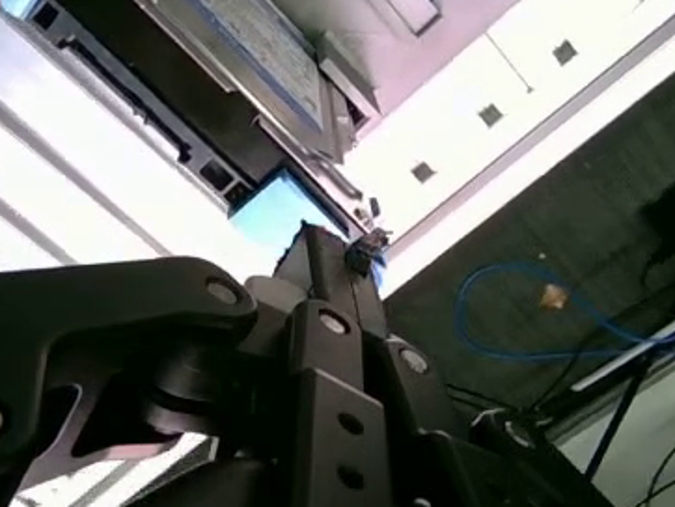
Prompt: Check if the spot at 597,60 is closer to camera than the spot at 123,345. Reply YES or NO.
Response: NO

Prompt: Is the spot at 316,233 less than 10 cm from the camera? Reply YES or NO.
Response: NO

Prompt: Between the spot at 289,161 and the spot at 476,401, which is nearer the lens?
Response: The spot at 289,161

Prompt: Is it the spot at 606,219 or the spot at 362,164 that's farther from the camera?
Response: The spot at 606,219

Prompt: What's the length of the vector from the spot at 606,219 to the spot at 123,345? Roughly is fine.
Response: 130 cm

